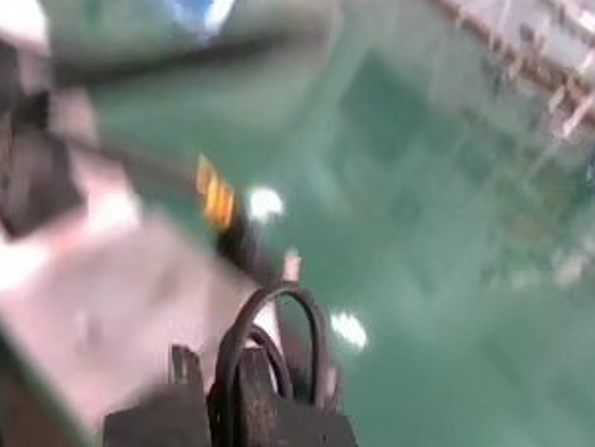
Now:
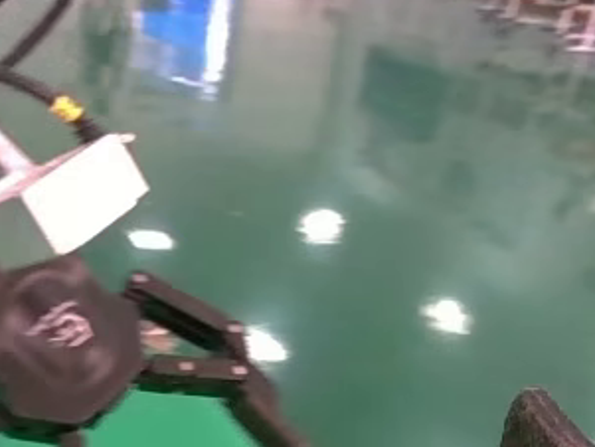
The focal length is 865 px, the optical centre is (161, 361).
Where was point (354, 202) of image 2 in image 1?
[302, 197]
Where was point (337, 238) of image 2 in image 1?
[275, 224]
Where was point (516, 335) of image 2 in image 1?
[410, 389]
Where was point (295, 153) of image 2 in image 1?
[263, 130]
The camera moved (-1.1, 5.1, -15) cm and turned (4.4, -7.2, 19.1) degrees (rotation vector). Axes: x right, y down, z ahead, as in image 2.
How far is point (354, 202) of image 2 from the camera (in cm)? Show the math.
Match in image 1: (302, 197)
Lens distortion: small
Without the rotation = (302, 197) rotated by (-4.4, 7.2, -19.1) degrees = (360, 205)
Disparity in x = 360 - 354 = 6 px, too small to triangulate
Depth by eye ≈ 321.7 cm
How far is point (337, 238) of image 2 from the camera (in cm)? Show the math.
Match in image 1: (275, 224)
Lens distortion: small
Without the rotation = (275, 224) rotated by (-4.4, 7.2, -19.1) degrees = (343, 240)
Disparity in x = 343 - 337 = 6 px, too small to triangulate
Depth by eye ≈ 290.8 cm
